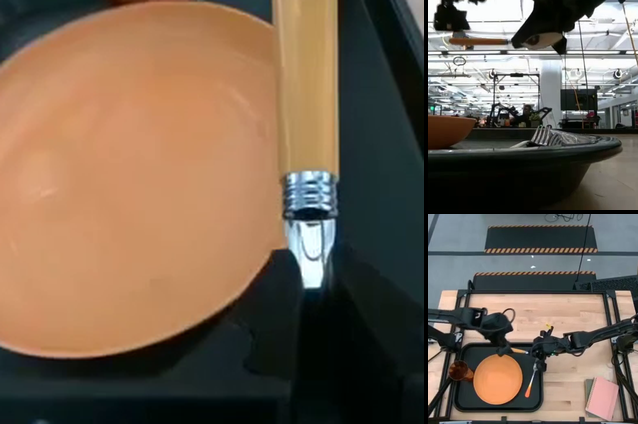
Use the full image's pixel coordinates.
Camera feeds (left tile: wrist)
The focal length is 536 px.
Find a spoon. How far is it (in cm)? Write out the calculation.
Position in the image: (305, 78)
Edges: (279, 99), (338, 98)
Apparent size = √((338 − 279)² + (99 − 98)²) = 59 px
Real size ≈ 1.3 cm
Depth = focal length × real size ÷ apparent size = 536 × 1.3 ÷ 59 = 11.8 cm
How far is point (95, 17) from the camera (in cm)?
37.2
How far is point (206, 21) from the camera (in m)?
0.354
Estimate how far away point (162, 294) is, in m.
0.283
